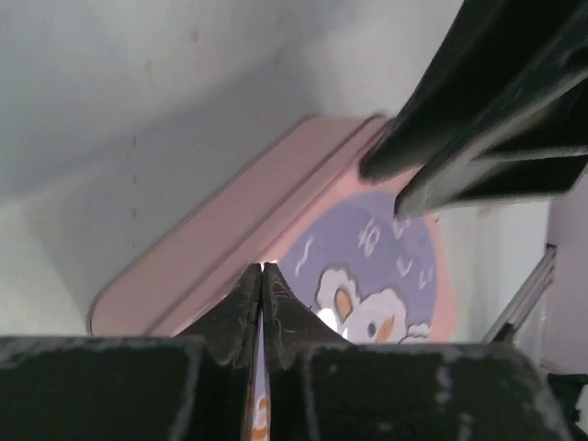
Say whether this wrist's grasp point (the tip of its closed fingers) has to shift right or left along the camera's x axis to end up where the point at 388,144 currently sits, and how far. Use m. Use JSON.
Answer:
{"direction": "right", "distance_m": 0.057}

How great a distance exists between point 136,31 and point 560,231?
2.607 ft

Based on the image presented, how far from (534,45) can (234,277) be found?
160 mm

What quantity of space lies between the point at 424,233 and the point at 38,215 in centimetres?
20.3

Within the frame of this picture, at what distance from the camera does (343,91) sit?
26.0 centimetres

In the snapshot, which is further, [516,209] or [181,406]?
[516,209]

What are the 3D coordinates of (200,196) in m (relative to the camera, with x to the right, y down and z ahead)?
(-0.048, -0.012, 0.198)

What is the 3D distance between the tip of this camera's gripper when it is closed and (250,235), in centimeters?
2.4

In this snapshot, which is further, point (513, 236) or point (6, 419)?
point (513, 236)

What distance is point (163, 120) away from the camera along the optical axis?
0.176 meters

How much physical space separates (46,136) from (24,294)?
6.3 centimetres

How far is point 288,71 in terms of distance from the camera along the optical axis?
0.223 meters

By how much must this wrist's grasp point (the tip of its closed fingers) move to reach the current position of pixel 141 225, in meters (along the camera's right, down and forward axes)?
(-0.057, -0.016, 0.029)

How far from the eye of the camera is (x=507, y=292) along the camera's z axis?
2.025ft

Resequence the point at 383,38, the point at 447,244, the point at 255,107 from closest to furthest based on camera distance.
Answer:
the point at 255,107
the point at 383,38
the point at 447,244

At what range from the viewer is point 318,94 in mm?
244

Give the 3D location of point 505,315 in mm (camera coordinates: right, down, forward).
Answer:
(323, 146, 629)

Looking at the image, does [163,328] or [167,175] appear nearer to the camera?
[163,328]

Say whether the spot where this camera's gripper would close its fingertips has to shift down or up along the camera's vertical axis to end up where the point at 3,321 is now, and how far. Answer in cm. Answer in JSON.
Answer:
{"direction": "down", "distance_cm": 2.1}

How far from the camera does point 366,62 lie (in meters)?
0.270

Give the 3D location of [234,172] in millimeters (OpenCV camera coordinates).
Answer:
(-32, -26, 211)

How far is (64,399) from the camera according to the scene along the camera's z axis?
0.029 metres

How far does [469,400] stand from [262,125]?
0.654 ft

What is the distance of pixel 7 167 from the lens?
0.446ft

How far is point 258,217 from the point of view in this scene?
17.7cm

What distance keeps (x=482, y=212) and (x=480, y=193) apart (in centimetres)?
32.2

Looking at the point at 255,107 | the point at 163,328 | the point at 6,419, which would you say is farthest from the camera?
the point at 255,107
